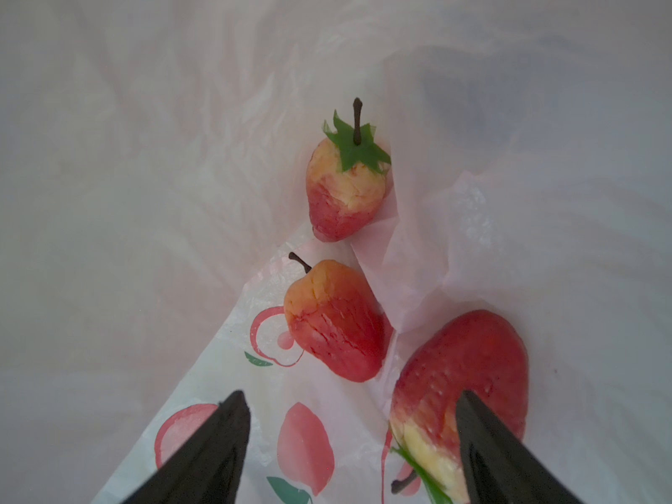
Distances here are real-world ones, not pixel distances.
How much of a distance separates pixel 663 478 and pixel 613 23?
0.594 ft

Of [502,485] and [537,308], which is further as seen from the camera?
[537,308]

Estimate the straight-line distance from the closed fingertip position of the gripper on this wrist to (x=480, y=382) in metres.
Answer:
0.068

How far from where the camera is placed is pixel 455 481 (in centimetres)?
12.0

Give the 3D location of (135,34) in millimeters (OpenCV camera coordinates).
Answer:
(-203, -207, 292)

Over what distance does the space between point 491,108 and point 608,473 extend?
168 mm

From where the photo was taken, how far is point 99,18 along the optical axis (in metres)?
0.272

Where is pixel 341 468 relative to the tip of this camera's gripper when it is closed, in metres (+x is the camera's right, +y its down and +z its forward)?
(0.001, 0.096, 0.109)

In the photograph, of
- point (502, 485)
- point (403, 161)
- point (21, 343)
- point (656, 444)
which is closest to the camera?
point (502, 485)

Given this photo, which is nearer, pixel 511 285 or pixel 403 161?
pixel 511 285

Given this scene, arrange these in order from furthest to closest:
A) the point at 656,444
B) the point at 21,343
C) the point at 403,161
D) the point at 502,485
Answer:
the point at 21,343 > the point at 403,161 > the point at 656,444 > the point at 502,485

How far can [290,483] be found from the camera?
0.236 metres

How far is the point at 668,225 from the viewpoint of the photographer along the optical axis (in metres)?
0.107

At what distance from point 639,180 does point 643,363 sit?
72 mm

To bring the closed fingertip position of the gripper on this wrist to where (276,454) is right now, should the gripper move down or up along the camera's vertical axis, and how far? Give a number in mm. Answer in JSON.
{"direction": "down", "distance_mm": 113}

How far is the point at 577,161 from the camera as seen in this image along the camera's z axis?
0.126 metres

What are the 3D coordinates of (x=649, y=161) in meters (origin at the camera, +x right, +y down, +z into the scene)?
(0.132, -0.035, 0.110)

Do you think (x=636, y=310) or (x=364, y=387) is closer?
(x=636, y=310)

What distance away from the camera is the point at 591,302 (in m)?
0.121

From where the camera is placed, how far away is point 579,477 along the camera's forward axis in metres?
0.122

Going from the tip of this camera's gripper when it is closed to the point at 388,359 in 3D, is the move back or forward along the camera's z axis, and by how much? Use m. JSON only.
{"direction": "forward", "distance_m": 0.086}

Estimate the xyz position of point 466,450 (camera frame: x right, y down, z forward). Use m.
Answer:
(0.040, 0.056, 0.086)

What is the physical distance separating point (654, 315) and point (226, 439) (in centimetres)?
16.4

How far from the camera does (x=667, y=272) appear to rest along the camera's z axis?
107 millimetres

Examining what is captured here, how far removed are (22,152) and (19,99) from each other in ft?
0.239

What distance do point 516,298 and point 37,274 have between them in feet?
1.922

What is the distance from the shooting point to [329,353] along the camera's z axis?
172mm
